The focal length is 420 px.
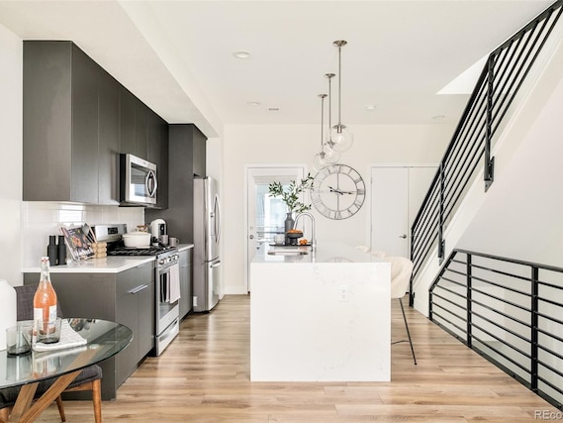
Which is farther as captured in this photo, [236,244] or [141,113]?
[236,244]

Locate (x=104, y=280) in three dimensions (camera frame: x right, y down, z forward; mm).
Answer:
(-1183, 463, 2820)

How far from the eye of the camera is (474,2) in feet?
9.51

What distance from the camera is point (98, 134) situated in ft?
10.6

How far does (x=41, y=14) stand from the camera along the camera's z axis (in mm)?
2404

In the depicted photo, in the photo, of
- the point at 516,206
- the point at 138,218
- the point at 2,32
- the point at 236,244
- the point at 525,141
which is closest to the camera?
the point at 2,32

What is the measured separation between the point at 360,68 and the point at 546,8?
1.61 meters

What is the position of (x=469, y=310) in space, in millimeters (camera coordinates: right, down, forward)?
(1794, 945, 4025)

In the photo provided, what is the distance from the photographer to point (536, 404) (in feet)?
8.93

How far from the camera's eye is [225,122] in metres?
6.52

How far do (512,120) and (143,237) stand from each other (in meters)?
3.48

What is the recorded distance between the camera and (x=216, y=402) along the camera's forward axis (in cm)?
278

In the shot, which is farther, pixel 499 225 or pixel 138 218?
pixel 138 218

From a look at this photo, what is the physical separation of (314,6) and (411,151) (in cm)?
418

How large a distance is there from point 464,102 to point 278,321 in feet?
12.9

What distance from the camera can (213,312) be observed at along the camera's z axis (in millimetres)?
5431

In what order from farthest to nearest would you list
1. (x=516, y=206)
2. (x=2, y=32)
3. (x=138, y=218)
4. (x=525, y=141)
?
(x=138, y=218) > (x=516, y=206) > (x=525, y=141) > (x=2, y=32)

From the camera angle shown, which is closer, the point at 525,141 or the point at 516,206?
the point at 525,141

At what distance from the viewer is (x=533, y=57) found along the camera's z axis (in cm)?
314

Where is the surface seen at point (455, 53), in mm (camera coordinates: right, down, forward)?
(1563, -1412, 3785)

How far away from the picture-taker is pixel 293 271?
308cm

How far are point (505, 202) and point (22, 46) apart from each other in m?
3.96

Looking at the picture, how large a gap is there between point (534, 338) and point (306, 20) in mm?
2884
